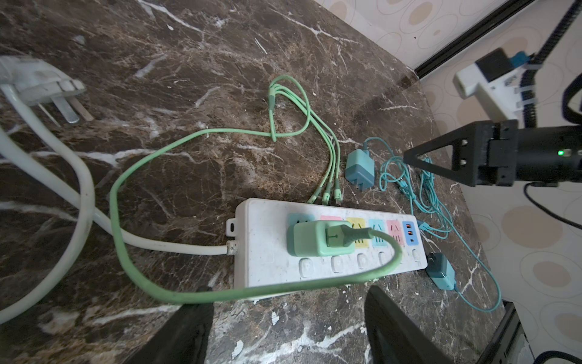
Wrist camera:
fingertip distance (the mint green plug @ (321,237)) (centimetres):
7
